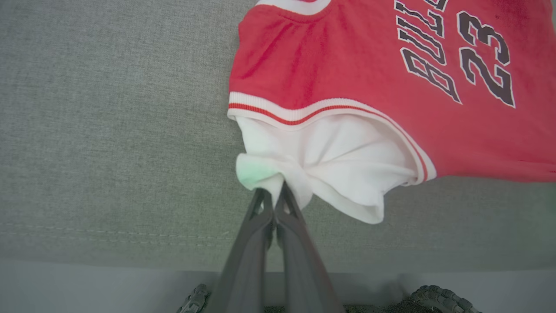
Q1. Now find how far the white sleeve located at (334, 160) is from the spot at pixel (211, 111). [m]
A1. 0.089

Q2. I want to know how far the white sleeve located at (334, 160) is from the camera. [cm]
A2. 13.8

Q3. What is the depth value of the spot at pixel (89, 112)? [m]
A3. 0.134

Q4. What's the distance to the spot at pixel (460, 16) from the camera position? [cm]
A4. 18.6

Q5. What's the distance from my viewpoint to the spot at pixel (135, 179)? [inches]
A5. 5.4

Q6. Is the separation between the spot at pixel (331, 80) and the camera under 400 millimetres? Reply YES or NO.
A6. YES.

